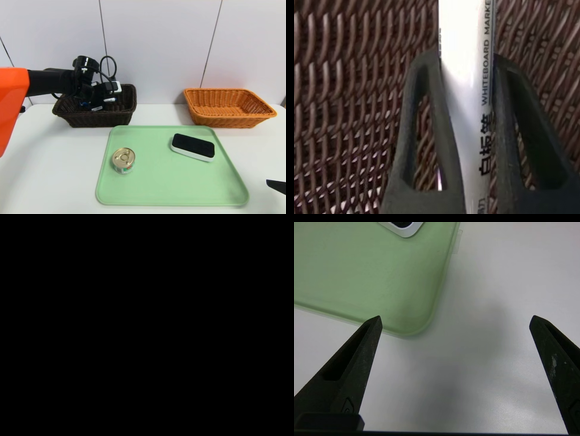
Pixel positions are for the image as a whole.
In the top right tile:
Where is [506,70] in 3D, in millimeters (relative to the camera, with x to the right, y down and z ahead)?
(21, -11, 126)

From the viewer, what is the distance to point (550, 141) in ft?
0.332

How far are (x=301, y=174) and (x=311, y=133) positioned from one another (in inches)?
0.93

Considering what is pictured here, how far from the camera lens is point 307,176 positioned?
0.194m

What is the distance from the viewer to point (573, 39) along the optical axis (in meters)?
0.158

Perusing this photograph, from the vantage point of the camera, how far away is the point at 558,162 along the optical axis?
0.317ft

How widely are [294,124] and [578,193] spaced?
0.400 ft

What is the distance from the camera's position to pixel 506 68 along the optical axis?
0.126m

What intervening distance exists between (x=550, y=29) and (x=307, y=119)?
0.107 m

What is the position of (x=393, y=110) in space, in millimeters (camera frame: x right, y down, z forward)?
(-22, 1, 206)

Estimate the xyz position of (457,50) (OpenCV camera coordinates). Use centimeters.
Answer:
(0.6, -1.7, 11.9)

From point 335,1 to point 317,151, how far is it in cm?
7.2

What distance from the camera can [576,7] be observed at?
15.3 centimetres

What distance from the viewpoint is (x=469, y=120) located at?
0.127 m

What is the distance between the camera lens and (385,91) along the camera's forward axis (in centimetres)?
19.5

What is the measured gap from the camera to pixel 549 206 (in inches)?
3.38

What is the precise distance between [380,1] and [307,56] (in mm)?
36
